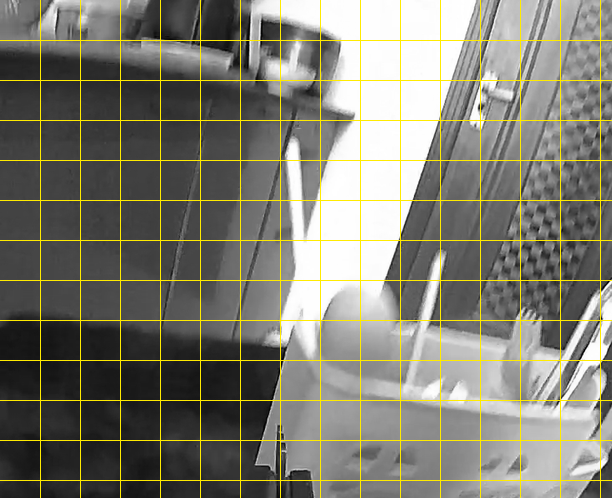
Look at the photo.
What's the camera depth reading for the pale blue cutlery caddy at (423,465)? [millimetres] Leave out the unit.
191
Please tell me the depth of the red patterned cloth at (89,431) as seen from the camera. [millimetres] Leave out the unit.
299
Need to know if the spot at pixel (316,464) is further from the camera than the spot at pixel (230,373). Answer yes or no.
No
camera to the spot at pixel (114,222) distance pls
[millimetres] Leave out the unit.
742
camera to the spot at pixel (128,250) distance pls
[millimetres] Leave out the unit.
801
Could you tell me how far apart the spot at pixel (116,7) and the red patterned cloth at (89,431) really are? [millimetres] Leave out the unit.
1239
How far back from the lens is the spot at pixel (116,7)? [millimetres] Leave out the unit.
1198
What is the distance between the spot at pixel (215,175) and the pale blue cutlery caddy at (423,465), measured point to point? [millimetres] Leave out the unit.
865
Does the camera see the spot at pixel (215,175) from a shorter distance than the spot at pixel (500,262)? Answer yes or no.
Yes
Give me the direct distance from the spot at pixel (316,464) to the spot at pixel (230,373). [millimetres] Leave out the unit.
246
